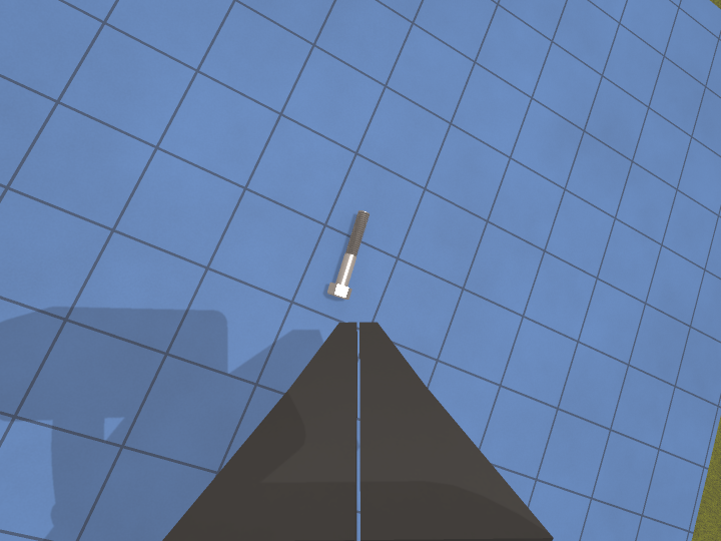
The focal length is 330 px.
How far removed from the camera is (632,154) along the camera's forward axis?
20.1 cm

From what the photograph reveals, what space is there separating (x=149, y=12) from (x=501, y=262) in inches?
7.95

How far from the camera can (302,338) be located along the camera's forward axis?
15.0cm

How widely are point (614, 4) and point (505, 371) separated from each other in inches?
9.31

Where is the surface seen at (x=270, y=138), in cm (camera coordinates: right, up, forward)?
(-4.1, 6.1, 15.0)

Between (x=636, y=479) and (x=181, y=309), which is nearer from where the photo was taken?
(x=181, y=309)

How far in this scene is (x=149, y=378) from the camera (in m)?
0.134

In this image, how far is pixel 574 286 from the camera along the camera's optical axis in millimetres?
187

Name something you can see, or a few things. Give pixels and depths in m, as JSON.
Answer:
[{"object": "bolt", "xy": [349, 258], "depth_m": 0.149}]

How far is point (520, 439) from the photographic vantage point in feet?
0.570

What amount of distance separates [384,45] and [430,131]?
0.049 meters

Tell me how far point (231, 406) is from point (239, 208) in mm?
87

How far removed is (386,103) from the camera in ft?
0.540

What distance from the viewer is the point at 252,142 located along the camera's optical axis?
0.148m

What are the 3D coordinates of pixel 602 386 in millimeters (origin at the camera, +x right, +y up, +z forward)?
(140, -67, 188)

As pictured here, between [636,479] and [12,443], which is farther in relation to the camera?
[636,479]

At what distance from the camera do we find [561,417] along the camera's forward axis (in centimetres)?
18.0

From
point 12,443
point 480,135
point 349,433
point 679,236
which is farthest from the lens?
point 679,236
